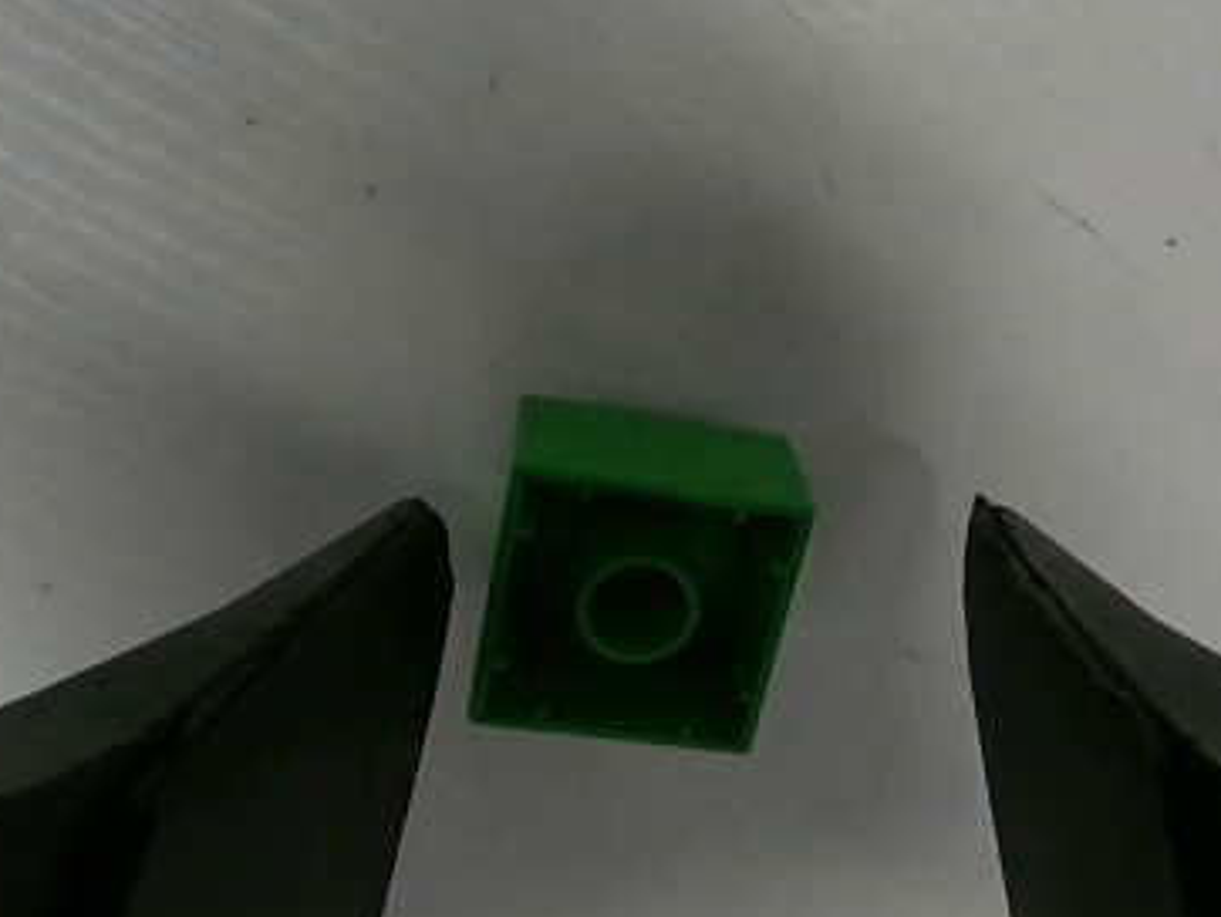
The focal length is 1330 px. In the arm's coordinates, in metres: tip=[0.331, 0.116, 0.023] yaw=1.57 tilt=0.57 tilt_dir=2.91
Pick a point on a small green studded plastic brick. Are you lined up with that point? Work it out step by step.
Small green studded plastic brick: at (649, 551)
Spot straight below the gripper: (704, 533)
Gap right in the image ≈ -0.006 m
Gap up in the image ≈ 0.003 m
Image right, in the arm's axes = (cos(yaw), sin(yaw)) = (cos(1.57), sin(1.57)) = (0.001, 1.000)
Image up, in the arm's axes = (-sin(yaw), cos(yaw)) = (-1.000, 0.001)
Move = gap right × image right + gap up × image up = -0.006 × (0.001, 1.000) + 0.003 × (-1.000, 0.001) = (-0.003, -0.006) m
Target = tip + move = (0.331, 0.116) + (-0.003, -0.006) = (0.328, 0.110) m
Distance to move = √((-0.003)² + (-0.006)²) = 0.007 m
Lined up (within 0.02 m)? 0.007 < 0.02, so yes
